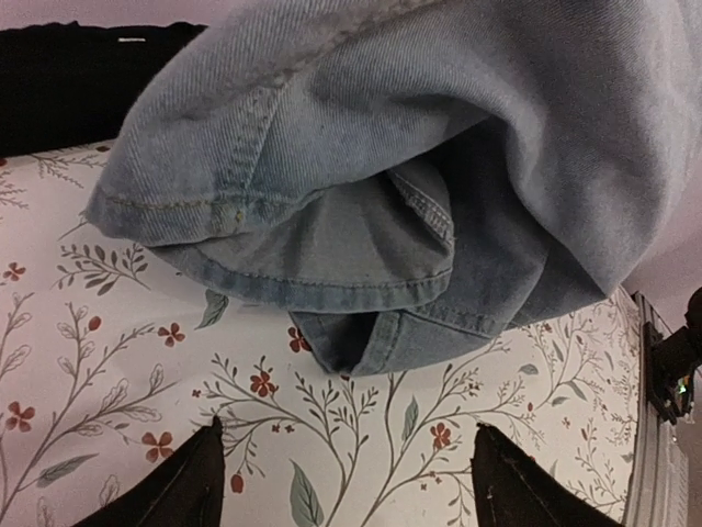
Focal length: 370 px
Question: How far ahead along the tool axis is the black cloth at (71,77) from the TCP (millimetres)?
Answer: 204 millimetres

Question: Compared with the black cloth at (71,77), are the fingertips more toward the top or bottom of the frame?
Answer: bottom

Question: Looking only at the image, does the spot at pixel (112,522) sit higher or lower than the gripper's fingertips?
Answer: lower

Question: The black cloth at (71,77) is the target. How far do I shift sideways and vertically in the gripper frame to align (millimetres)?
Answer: 229 millimetres left, 125 millimetres up

